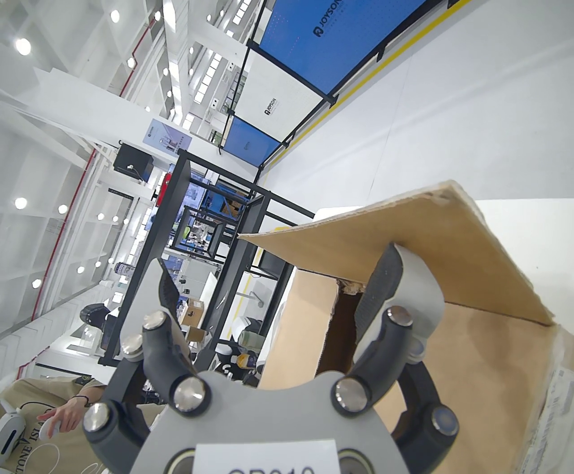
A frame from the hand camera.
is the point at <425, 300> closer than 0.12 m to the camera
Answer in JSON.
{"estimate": true}

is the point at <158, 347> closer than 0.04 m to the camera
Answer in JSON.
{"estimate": false}

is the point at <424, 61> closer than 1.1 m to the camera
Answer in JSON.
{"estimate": false}

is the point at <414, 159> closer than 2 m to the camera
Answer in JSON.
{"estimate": true}

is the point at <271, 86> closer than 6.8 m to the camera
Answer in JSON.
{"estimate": true}

